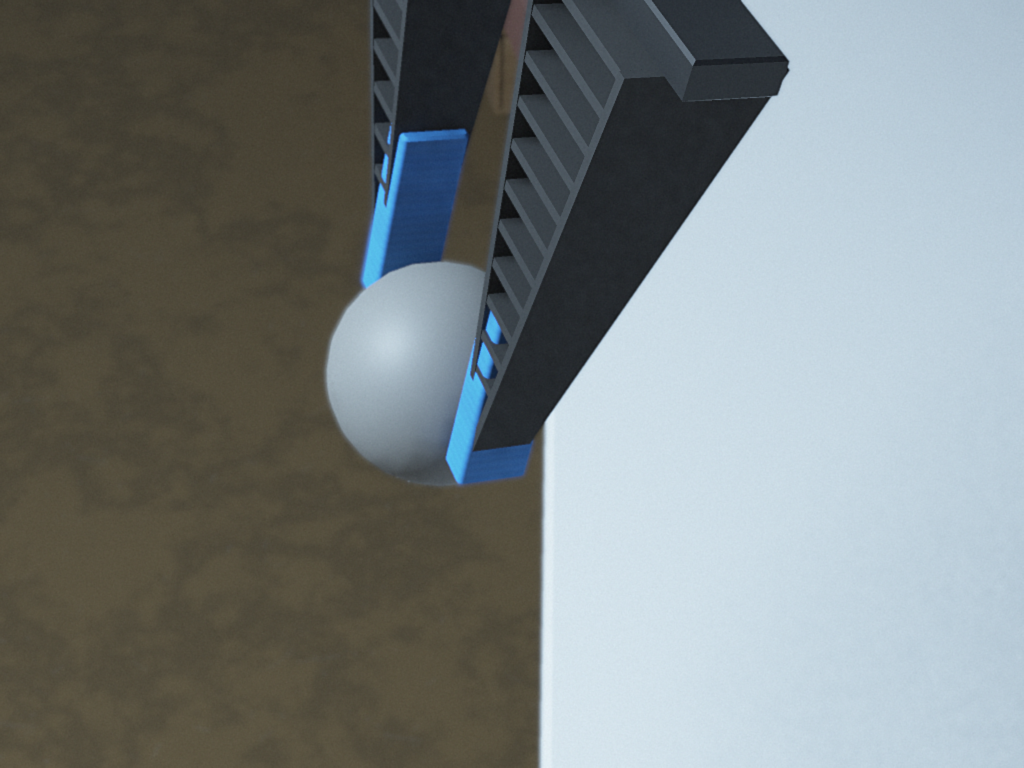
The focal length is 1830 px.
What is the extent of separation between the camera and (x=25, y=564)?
1.452 m

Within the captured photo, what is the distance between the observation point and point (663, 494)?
528 mm

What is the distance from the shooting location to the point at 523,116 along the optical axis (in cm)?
25.9

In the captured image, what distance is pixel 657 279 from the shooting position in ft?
1.981

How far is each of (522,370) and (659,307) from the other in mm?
316

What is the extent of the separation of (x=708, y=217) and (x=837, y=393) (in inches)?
3.78

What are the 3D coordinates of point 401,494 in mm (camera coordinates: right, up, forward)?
(-92, -92, 1520)

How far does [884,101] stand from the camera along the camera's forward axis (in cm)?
68.8

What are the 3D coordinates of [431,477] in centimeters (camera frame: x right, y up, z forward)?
(-1.4, -1.6, 31.7)

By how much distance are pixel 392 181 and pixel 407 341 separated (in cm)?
3.1

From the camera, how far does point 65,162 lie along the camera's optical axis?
6.135 feet

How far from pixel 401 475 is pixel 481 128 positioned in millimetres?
1639

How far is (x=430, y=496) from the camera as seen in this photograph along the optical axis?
1519mm

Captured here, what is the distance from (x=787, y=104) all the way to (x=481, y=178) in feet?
3.908

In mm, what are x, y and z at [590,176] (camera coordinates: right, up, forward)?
(10, 27, 239)

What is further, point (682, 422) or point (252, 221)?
point (252, 221)

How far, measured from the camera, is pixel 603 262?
260 mm

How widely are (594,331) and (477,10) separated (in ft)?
0.200

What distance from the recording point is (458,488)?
152.7 centimetres

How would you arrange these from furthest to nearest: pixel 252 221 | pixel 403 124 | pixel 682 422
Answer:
pixel 252 221 → pixel 682 422 → pixel 403 124

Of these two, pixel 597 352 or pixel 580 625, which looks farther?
pixel 597 352

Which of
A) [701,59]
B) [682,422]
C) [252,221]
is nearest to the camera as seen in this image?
[701,59]

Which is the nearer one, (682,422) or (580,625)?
(580,625)
